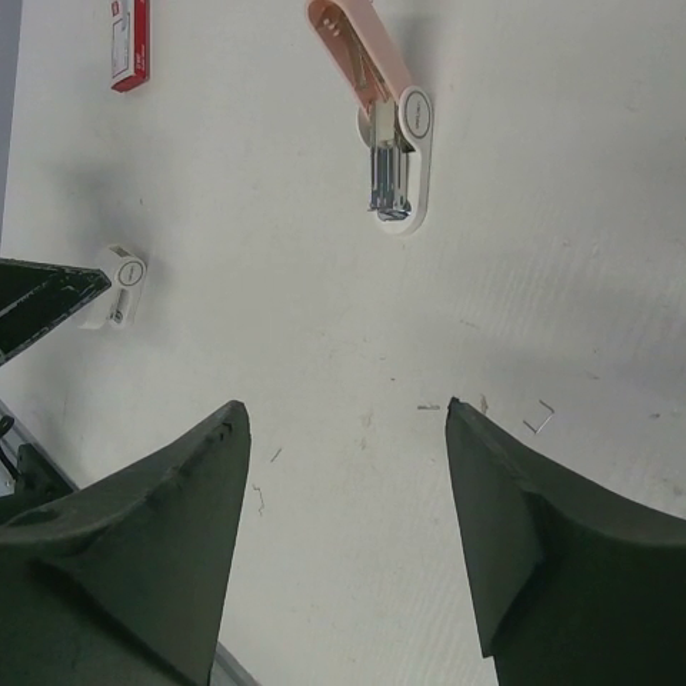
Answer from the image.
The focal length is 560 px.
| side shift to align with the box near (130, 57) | 166 mm left |
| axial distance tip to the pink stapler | 160 mm |
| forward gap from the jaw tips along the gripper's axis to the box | 346 mm |
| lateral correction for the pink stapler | right |
